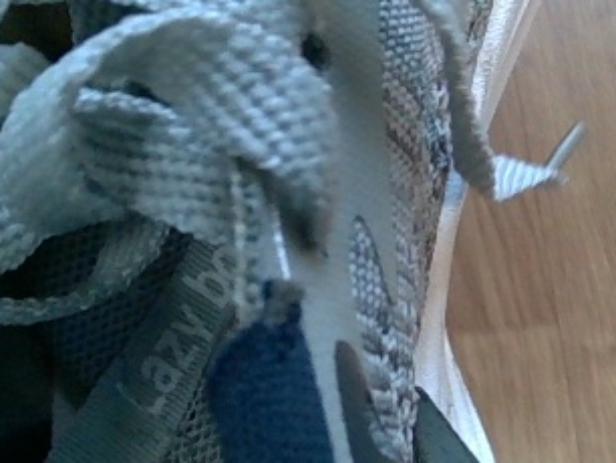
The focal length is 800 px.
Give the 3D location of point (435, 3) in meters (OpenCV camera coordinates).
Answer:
(0.013, -0.023, 0.081)

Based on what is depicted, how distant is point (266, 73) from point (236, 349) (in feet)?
0.074

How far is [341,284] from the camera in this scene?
7.0 cm

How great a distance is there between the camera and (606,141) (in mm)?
406

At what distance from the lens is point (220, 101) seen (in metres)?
0.065

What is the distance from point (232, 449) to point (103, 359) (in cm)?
4.4

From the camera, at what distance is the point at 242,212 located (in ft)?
0.212

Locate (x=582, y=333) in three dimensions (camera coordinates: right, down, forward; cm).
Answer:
(13.6, 5.1, 39.6)

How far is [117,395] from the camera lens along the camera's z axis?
10.0 cm

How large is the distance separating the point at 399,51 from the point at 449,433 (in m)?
0.040

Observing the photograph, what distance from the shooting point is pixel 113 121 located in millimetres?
66

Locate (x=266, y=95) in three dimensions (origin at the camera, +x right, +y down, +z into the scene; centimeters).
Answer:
(-0.3, -1.1, 6.5)

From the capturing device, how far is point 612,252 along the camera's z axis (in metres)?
0.398

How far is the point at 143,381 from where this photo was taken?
10.0cm

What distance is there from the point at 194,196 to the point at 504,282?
1.179 feet

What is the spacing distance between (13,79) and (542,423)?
368 millimetres

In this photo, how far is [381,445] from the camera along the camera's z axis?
0.232 feet
